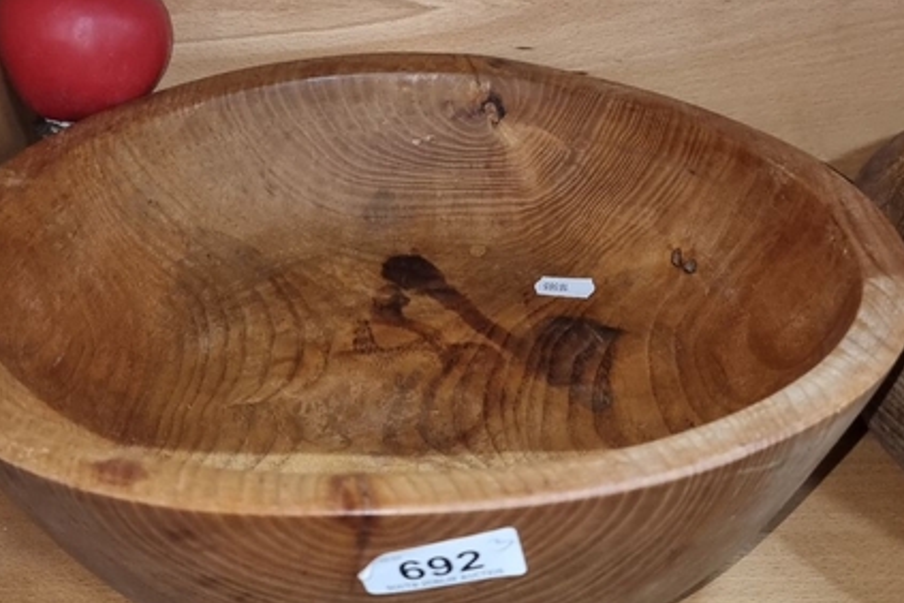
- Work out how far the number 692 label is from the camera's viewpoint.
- Roughly 66.4 cm.
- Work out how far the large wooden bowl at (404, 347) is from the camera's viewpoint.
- Roughly 88.3 cm.
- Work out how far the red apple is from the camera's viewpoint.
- Roughly 88.8 cm.
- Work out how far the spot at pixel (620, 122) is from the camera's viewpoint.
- Roughly 92.2 cm.
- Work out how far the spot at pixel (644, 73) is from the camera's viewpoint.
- Roughly 101.6 cm.
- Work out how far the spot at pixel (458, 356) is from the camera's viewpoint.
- Roughly 87.9 cm.
